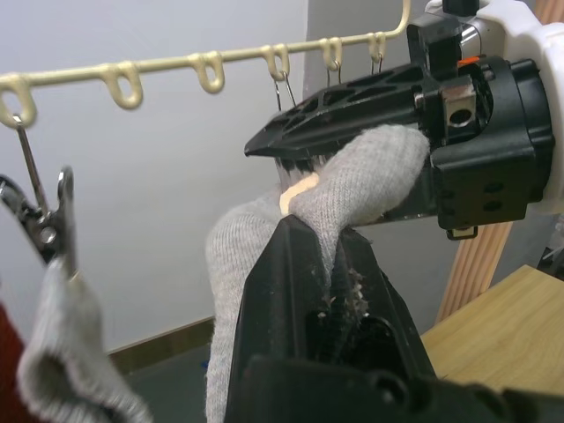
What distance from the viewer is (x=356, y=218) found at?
0.089 metres

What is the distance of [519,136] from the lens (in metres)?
0.097

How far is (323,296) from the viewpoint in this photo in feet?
0.220

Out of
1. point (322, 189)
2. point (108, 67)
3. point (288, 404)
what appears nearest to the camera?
point (288, 404)

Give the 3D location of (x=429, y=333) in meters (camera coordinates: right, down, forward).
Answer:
(0.161, 0.136, 0.383)

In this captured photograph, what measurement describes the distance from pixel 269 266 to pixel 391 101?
70 mm

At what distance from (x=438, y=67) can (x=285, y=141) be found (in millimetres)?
56

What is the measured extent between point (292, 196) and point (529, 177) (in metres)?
0.069

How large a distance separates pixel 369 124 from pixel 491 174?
0.127 ft

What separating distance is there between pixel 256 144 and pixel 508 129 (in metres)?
0.081

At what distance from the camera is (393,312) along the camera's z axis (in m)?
0.066

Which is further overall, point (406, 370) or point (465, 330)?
point (465, 330)

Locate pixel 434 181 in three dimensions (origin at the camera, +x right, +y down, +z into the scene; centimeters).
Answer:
(4.7, -0.9, 10.8)

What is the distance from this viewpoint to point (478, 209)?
4.45 inches

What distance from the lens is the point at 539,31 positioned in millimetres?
108

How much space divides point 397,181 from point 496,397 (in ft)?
0.189

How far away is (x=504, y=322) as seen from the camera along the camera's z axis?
379 millimetres

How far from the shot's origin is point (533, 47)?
0.107 meters

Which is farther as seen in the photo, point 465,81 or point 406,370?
point 465,81

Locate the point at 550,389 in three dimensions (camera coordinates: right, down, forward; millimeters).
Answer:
(239, 161, 310)

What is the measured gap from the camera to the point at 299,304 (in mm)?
63

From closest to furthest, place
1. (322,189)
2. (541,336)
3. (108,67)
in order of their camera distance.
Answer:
(322,189)
(108,67)
(541,336)

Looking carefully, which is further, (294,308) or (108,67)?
(108,67)
